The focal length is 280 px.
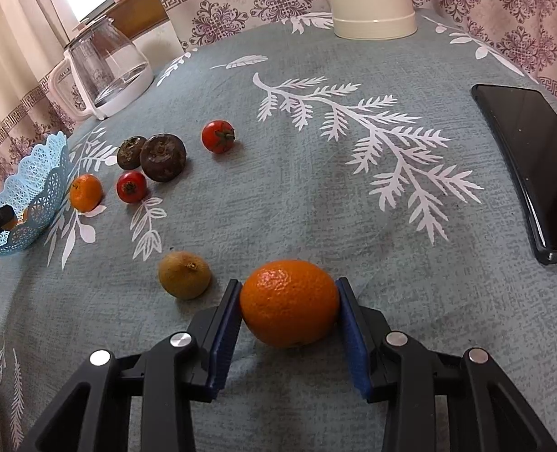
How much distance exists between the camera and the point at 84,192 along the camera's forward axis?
0.236 m

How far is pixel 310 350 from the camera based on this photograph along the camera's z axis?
112 millimetres

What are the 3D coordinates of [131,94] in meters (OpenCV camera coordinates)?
(-0.288, -0.250, 0.446)

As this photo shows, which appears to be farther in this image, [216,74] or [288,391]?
[216,74]

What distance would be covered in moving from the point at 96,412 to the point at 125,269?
154 mm

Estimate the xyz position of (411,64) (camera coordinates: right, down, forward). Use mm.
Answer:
(136, -165, 229)

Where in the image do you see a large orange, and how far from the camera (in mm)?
(290, 303), 97 mm

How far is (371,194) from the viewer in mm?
152

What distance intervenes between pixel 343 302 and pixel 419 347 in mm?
37

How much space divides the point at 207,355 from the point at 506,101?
0.256 m

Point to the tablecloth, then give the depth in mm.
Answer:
[336,211], 154 mm

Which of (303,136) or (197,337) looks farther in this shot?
(303,136)

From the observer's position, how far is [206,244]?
170 millimetres

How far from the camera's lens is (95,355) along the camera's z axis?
0.212 ft

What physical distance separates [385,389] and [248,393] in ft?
0.217

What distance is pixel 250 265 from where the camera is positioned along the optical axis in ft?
0.495

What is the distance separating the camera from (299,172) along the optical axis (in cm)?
18.0

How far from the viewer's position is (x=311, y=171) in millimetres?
177

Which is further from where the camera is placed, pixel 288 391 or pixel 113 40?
pixel 113 40
